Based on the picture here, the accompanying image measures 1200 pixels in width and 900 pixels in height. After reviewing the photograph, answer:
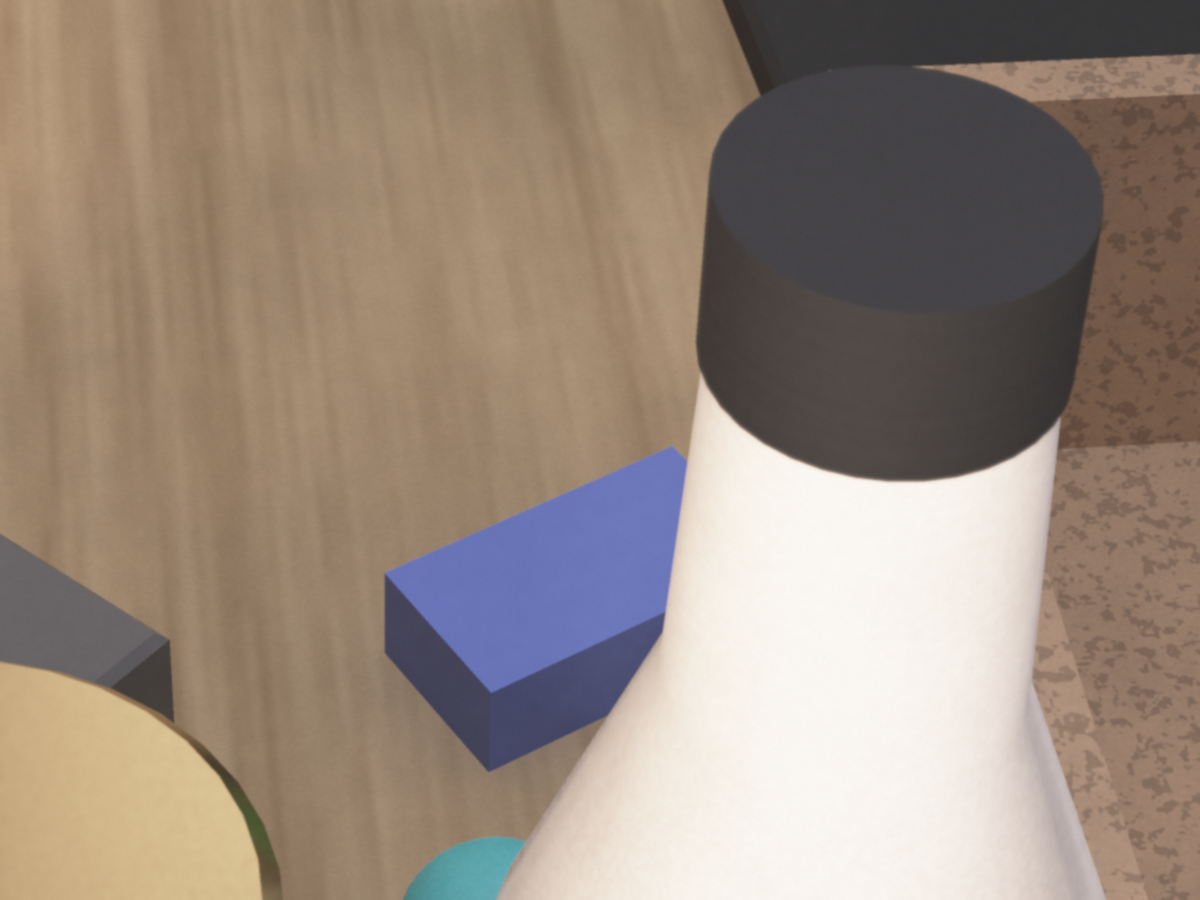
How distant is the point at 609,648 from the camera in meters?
0.538

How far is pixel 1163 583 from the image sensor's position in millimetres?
570

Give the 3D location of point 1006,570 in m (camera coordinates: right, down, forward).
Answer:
(0.032, 0.010, 0.288)

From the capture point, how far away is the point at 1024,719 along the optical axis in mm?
308

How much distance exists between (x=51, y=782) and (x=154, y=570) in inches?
9.09

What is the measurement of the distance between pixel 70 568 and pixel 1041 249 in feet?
1.051

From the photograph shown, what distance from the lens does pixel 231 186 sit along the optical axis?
0.637 m

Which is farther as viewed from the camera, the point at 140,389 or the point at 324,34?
the point at 324,34

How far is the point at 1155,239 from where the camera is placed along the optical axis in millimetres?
563

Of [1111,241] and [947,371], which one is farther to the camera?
[1111,241]

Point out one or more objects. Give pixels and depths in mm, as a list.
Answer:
- block (540, 611): 540 mm

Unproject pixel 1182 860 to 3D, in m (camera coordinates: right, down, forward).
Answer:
(0.085, 0.060, 0.528)

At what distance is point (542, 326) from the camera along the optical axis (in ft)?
2.013

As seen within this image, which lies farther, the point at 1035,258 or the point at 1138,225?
the point at 1138,225

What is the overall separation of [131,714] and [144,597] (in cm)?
22.0

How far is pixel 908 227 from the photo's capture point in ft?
0.888

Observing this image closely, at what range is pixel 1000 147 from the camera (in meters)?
0.278

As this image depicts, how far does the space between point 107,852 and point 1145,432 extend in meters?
0.296
